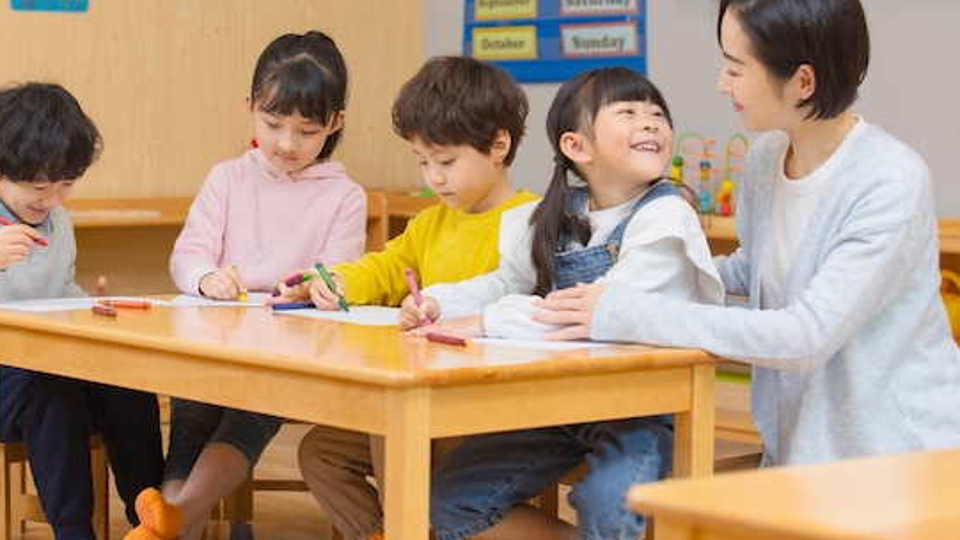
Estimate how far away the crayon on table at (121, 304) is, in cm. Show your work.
Endpoints: (98, 303), (151, 304)
Real span ≈ 8.7 cm
Span in the image = sqrt((151 - 98)^2 + (304 - 303)^2) = 53 px
Focal length ≈ 1680 px
Depth = focal length * real span / span in the image = 1680 * 8.7 / 53 = 275.8 cm
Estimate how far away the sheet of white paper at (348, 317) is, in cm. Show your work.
Endpoints: (274, 312), (399, 312)
Real span ≈ 19.6 cm
Span in the image = 399 - 274 = 125 px
Depth = focal length * real span / span in the image = 1680 * 19.6 / 125 = 263.4 cm
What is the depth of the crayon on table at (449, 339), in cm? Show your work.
Endpoints: (425, 336), (467, 343)
Real span ≈ 5.6 cm
Span in the image = sqrt((467 - 425)^2 + (343 - 336)^2) = 43 px
Depth = focal length * real span / span in the image = 1680 * 5.6 / 43 = 218.8 cm
